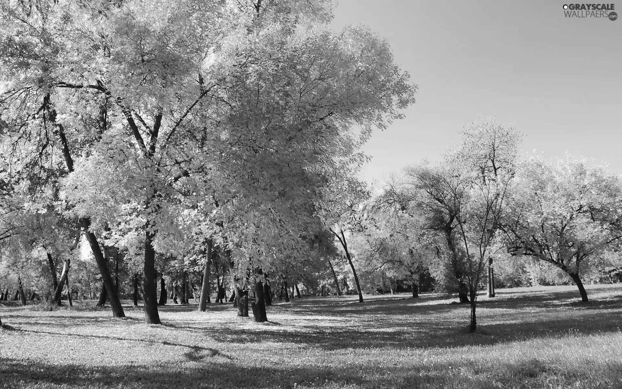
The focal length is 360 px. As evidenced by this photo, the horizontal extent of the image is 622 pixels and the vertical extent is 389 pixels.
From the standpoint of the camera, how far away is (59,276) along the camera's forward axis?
55625mm

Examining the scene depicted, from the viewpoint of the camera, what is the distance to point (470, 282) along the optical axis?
52.2 ft

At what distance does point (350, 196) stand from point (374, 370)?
968 centimetres

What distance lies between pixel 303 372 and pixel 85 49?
11.9 metres

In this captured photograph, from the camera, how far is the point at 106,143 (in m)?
12.2

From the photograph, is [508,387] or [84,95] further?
[84,95]

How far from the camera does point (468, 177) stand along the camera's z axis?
17875mm

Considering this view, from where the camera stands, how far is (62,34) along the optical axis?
1178cm

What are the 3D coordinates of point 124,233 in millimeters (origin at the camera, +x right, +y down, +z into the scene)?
(-10838, 2247, 20844)

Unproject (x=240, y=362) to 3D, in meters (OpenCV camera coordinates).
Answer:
(-1.96, 4.65, 9.92)

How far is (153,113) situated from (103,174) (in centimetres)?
343

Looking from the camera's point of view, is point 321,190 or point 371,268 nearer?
point 321,190

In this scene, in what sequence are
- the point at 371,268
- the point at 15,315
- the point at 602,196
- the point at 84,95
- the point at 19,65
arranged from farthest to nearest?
the point at 371,268 > the point at 602,196 > the point at 15,315 > the point at 84,95 > the point at 19,65

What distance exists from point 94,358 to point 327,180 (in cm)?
910

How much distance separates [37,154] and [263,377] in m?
15.4

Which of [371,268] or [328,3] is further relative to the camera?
[371,268]

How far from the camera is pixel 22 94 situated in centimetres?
1398

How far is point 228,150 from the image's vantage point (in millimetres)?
11180

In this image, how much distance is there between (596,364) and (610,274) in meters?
69.6

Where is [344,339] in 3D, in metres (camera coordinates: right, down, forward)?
(1.37, 6.00, 14.84)

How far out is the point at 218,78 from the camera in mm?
11719

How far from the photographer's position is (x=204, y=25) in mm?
13164

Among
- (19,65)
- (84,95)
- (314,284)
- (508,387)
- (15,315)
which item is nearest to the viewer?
(508,387)
